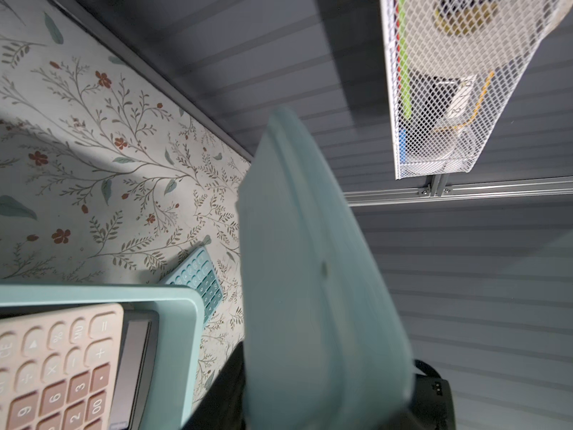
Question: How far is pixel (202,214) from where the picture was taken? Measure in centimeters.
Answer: About 46.3 cm

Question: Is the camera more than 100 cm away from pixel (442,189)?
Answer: No

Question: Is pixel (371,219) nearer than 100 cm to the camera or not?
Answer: Yes

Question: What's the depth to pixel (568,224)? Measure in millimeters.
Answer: About 573 mm

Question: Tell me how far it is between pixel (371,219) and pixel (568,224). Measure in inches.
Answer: About 18.7 in

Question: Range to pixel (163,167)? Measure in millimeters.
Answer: About 394 mm

